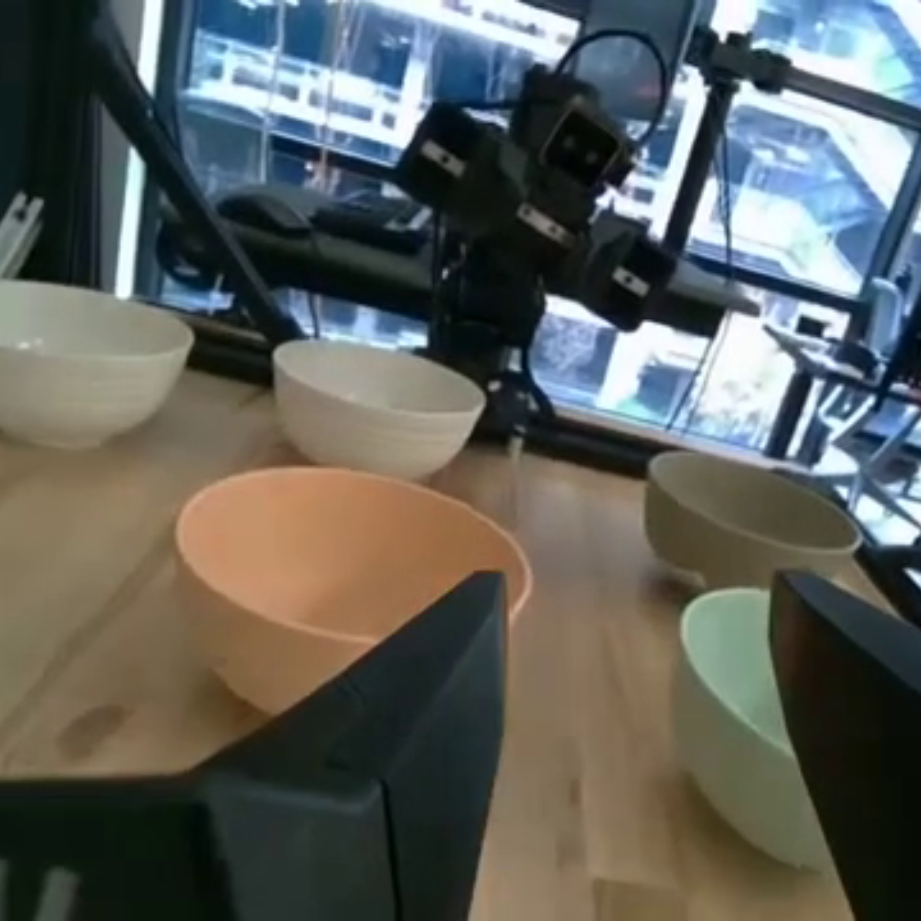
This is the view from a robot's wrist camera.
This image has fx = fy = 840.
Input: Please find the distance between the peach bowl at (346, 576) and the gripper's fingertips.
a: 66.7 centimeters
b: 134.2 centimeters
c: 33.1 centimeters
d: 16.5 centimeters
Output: c
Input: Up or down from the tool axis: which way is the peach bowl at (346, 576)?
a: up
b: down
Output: b
